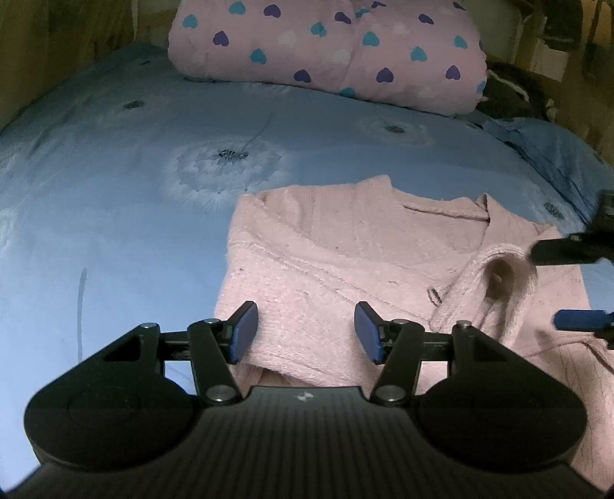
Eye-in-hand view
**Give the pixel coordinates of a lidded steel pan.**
The camera can't see the lidded steel pan from here.

**how far is the spot at pixel (118,153) from the spot at pixel (274,167) in real life
I need it in cm. Tell me briefly.**
They're about 25.1 centimeters apart.

**Please report the distance between the lens and the spot at pixel (338,61). I need it in cm. Tell me briefly.**
56.3 centimeters, roughly.

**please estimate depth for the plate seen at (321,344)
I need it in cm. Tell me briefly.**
I can't tell, because I don't see any plate.

**Let me know the depth of the blue bedsheet seen at (115,200). I need it in cm. Tell me briefly.**
I'd estimate 27.9 centimeters.

